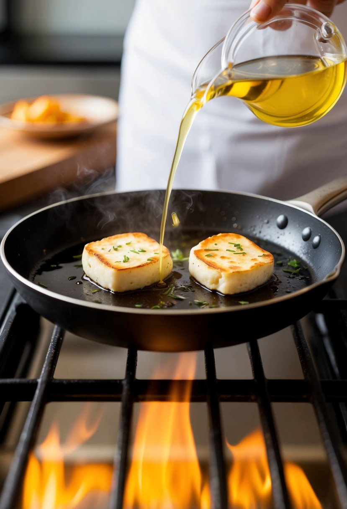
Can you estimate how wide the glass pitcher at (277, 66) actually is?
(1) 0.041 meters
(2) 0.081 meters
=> (2) 0.081 meters
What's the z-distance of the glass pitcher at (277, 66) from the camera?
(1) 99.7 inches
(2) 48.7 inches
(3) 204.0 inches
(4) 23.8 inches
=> (4) 23.8 inches
